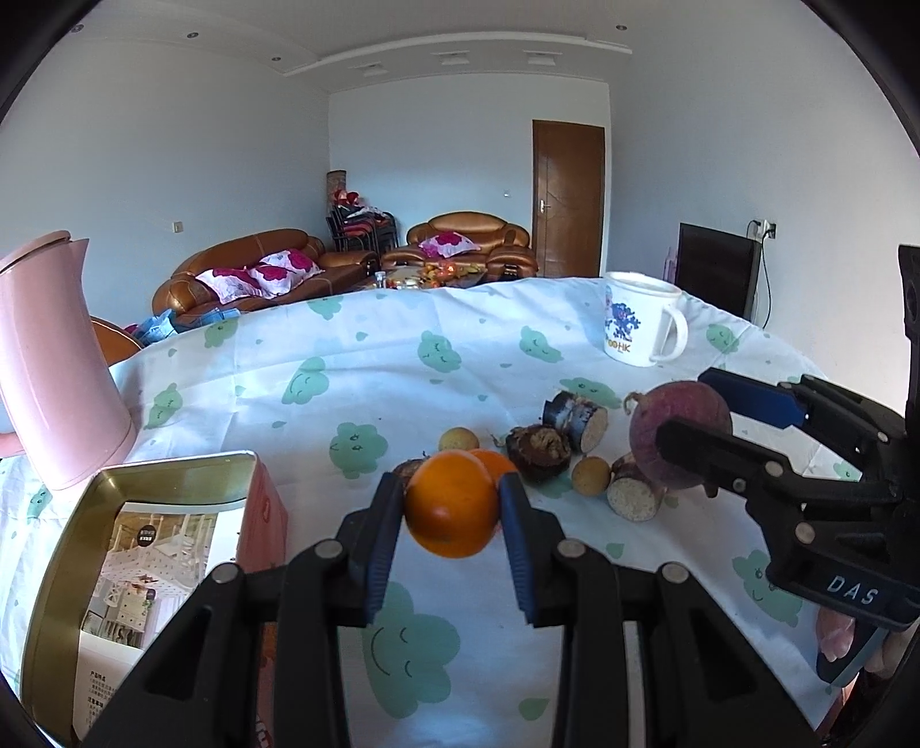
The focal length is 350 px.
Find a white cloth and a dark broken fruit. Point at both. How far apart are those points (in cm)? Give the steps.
White cloth: at (374, 369), depth ≈ 35.0 cm
Dark broken fruit: at (538, 452), depth ≈ 21.5 cm
Offset in the image plane ≈ 14.6 cm
Depth offset = 35.0 - 21.5 = 13.5 cm
Straight-line distance = sqrt(offset in the image plane^2 + depth offset^2) = sqrt(14.6^2 + 13.5^2) = 19.9 cm
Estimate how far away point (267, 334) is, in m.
0.352
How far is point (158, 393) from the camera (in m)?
0.294
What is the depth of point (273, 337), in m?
0.352
